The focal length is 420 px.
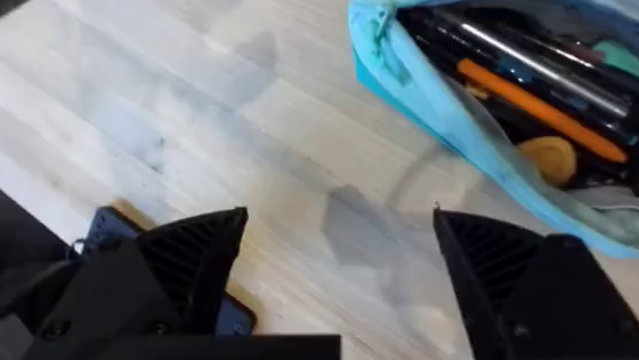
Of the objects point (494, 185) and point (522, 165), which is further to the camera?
point (494, 185)

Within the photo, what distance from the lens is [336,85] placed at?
0.337 metres

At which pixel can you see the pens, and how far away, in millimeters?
(542, 112), 248 millimeters

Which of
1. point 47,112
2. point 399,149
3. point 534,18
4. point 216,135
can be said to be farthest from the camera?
point 47,112

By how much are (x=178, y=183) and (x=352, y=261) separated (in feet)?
0.602

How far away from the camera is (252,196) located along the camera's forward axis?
37.6 centimetres

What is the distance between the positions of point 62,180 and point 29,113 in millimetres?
85

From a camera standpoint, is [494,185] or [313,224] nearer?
[494,185]

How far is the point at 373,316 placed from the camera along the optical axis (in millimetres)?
344

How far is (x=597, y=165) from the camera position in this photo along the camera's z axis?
249 millimetres

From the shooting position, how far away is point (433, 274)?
32.2 centimetres

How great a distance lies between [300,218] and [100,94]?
248 millimetres

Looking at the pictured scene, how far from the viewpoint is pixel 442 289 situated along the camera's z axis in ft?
1.053

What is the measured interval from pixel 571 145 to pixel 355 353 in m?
0.233

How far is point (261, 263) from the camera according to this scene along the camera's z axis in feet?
1.241

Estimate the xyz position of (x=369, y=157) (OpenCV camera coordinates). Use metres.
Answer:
(0.040, -0.018, 0.332)

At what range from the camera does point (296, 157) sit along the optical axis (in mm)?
356

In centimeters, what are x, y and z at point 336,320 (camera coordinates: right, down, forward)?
(1.4, 12.0, 35.7)
